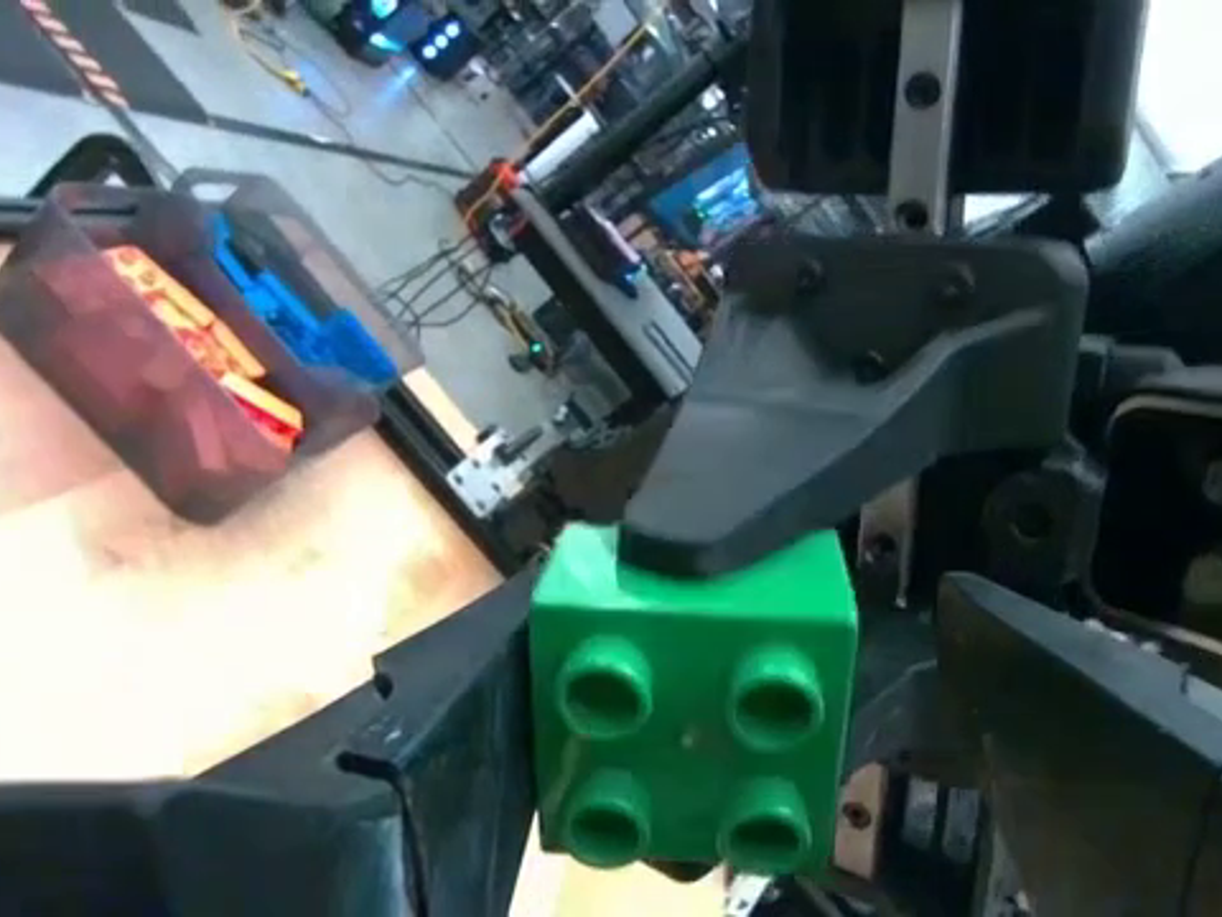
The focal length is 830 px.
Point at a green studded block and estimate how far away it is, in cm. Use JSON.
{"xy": [691, 671], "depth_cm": 8.3}
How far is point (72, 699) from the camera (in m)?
0.366
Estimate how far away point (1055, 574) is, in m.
0.144
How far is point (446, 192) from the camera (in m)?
4.455
